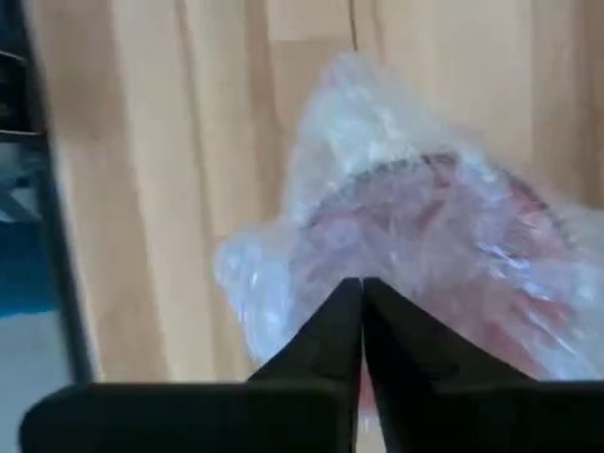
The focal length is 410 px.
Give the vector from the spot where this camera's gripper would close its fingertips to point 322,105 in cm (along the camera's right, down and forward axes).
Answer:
(-0.6, -8.2, 10.3)

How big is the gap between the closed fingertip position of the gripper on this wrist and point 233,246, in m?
0.13

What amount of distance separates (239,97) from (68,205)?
12.0cm

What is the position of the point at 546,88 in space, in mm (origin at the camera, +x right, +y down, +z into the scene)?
(121, -68, 192)

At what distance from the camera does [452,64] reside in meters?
0.20

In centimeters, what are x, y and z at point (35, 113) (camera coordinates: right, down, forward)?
(-15.3, -6.5, 24.1)

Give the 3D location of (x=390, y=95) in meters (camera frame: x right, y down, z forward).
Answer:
(0.046, -0.067, 0.204)

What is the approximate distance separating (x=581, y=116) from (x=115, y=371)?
0.29 metres

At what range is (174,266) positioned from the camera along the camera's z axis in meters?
0.24

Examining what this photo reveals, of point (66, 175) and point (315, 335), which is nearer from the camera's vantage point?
point (315, 335)

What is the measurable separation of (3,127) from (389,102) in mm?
203

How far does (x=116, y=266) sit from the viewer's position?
0.24 metres

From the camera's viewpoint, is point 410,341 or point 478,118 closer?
point 410,341

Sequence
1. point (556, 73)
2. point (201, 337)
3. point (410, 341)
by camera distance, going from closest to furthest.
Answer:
point (410, 341), point (556, 73), point (201, 337)

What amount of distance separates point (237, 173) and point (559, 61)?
173mm

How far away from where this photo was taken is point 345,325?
7.4 centimetres

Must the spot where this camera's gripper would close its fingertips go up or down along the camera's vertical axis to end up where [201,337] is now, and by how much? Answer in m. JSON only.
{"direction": "down", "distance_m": 0.046}

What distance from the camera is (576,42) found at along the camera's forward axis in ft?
0.61

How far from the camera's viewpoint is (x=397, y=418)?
7.3 cm

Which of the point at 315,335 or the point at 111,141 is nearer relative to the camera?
the point at 315,335

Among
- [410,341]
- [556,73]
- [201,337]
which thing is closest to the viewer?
[410,341]

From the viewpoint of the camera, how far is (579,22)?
186mm

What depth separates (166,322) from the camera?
0.789 feet

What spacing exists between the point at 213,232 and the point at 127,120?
79mm

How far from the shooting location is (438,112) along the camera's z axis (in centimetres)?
20.2

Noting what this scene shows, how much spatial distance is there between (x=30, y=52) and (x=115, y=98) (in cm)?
5.7

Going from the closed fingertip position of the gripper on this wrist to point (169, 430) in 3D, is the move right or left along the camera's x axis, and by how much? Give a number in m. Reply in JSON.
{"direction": "left", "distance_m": 0.029}
